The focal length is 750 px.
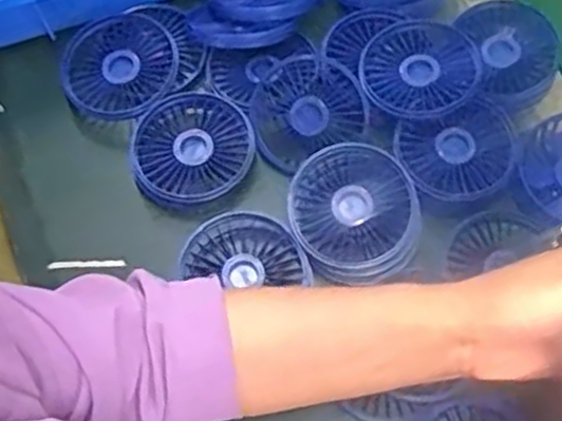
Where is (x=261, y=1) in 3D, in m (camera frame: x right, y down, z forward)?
(-0.015, -0.165, 0.595)

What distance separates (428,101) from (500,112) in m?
0.053

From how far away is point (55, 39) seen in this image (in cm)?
60.8

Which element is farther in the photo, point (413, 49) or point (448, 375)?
point (413, 49)

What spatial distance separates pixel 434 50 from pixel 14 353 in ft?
1.218

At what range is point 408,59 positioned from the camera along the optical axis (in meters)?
0.558

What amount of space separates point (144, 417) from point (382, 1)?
35.9 centimetres

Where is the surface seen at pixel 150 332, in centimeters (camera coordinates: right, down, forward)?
(-7.2, 6.8, 42.4)

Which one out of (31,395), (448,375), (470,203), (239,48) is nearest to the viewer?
(31,395)

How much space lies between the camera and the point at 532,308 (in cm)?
36.8

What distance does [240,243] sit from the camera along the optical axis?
0.538 meters

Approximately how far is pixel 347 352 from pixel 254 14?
0.988ft

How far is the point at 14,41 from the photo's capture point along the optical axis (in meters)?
0.603

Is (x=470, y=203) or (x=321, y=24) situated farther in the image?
(x=321, y=24)

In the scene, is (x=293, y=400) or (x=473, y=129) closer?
(x=293, y=400)

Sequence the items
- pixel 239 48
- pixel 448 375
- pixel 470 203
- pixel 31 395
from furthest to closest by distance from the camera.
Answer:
1. pixel 239 48
2. pixel 470 203
3. pixel 448 375
4. pixel 31 395

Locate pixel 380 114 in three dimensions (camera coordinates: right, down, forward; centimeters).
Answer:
(7.3, -7.1, 54.8)

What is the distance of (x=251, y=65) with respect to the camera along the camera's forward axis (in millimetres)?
582

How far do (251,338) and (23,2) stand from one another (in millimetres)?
310

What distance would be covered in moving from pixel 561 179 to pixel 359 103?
15.6 centimetres

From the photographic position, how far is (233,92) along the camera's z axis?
0.581 meters

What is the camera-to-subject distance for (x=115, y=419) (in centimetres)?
40.8

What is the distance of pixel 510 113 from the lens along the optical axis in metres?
0.541
